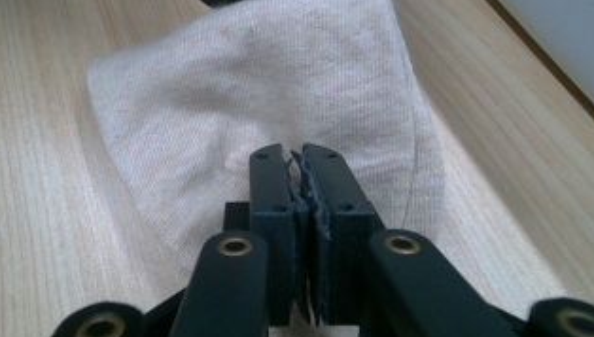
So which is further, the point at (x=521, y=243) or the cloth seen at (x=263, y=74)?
the point at (x=521, y=243)
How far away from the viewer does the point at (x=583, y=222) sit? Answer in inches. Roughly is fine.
5 in
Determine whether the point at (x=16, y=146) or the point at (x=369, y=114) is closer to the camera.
the point at (x=369, y=114)
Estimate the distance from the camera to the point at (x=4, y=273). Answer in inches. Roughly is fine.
4 in
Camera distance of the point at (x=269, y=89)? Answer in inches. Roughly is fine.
4 in
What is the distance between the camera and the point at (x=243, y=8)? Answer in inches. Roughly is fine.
4 in
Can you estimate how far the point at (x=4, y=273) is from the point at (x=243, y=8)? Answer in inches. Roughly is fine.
4 in
